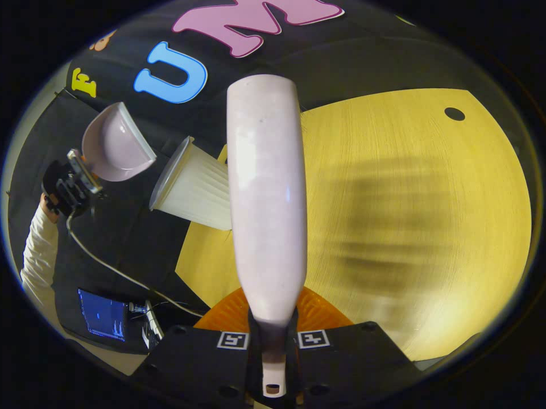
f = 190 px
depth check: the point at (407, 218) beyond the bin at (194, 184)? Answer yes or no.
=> no
